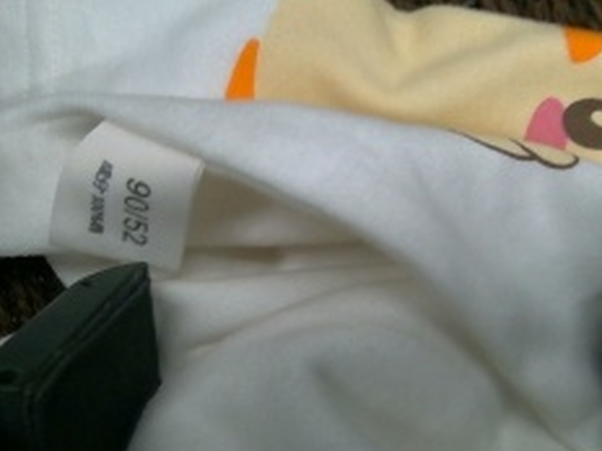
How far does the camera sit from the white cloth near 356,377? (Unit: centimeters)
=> Somewhere near 8.5 cm.
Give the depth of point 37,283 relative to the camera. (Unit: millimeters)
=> Depth: 120 mm.
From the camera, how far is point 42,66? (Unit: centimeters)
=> Somewhere near 10.1 cm.
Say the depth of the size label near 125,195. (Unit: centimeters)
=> 9.0 cm, roughly.
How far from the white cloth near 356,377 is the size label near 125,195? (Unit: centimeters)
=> About 4.6 cm.
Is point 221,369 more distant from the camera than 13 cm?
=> no
